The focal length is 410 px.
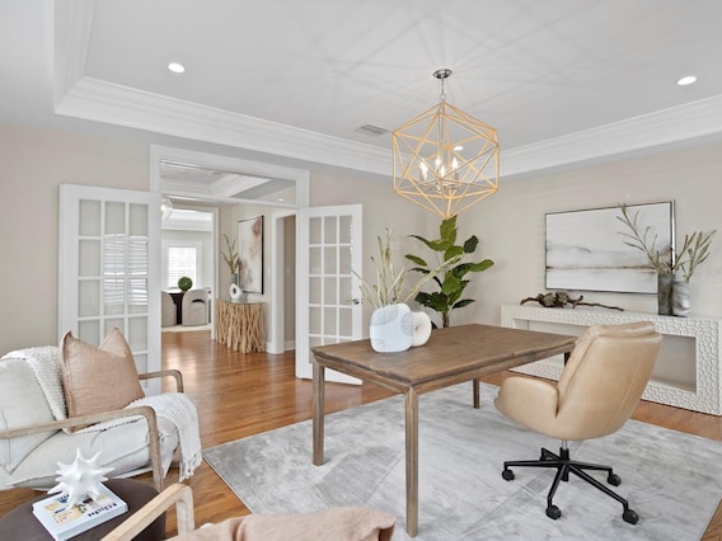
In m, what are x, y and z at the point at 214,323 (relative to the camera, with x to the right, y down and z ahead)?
(-2.57, 0.92, 7.00)

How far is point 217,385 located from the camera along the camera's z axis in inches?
168

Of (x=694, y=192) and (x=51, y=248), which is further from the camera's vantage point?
(x=694, y=192)

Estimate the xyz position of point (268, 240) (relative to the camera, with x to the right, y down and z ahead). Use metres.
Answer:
(-1.44, -0.46, 6.23)

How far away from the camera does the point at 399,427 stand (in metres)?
3.15

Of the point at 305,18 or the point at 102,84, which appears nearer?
the point at 305,18

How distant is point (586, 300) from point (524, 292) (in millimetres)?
712

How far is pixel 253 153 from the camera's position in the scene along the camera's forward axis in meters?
3.84

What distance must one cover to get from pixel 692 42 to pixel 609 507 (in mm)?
2744

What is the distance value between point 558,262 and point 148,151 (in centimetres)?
447

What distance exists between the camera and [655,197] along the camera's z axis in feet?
13.5

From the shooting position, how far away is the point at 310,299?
4646mm

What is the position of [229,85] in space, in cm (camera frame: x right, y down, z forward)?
(-99, -138, 300)

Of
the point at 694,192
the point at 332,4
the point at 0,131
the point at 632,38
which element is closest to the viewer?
the point at 332,4

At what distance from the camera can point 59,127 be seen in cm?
312

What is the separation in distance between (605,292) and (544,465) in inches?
109

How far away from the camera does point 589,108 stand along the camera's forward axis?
3549 millimetres

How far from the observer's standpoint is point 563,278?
4734mm

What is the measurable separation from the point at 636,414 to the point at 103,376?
400cm

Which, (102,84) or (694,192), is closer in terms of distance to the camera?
(102,84)

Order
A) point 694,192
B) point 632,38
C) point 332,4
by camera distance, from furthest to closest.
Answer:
point 694,192
point 632,38
point 332,4

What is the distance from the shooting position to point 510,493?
7.39 feet

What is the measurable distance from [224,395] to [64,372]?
2.05m
